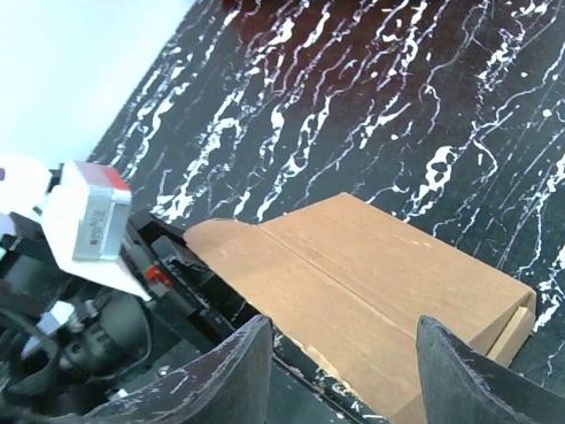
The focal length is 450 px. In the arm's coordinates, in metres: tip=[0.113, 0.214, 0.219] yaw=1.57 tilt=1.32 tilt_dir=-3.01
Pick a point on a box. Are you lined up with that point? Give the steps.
Box: pixel (345, 278)
Where the gripper would land if it went straight down: (485, 405)
Offset right in the picture ≈ -0.052 m
Offset up in the picture ≈ 0.067 m
Picture right, in the arm's axes = (cos(yaw), sin(yaw)) = (cos(1.57), sin(1.57)) = (0.001, 1.000)
Picture up, in the arm's axes = (-sin(yaw), cos(yaw)) = (-1.000, 0.001)
Move = offset right × picture right + offset up × picture up = -0.052 × (0.001, 1.000) + 0.067 × (-1.000, 0.001) = (-0.067, -0.052) m
Target = tip + move = (0.113, 0.214) + (-0.067, -0.052) = (0.046, 0.162) m
Distance to move = √((-0.067)² + (-0.052)²) = 0.085 m
Lined up (within 0.02 m)? 0.085 ≥ 0.02, so no
